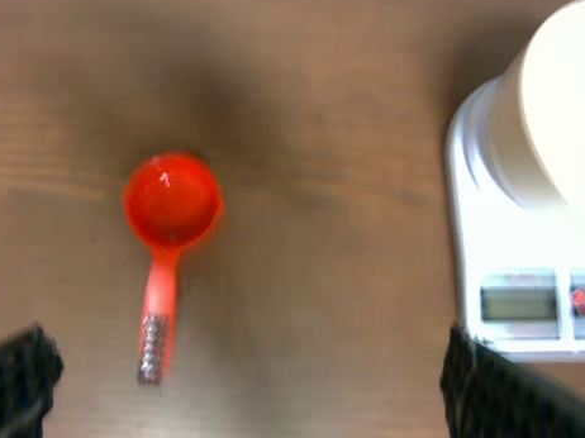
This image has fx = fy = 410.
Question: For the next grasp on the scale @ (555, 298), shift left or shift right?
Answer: Right.

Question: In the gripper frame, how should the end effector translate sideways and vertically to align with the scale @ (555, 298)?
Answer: 9.0 inches to the right; 4.9 inches down.

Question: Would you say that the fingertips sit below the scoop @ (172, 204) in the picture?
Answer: Yes.

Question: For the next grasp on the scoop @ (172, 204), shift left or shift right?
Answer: Left.

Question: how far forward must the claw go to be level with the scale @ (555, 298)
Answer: 7.0 inches.

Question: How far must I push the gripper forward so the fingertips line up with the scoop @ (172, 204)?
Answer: 8.1 inches.

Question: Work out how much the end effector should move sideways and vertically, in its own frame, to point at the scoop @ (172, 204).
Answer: 2.4 inches to the left; 2.3 inches down.

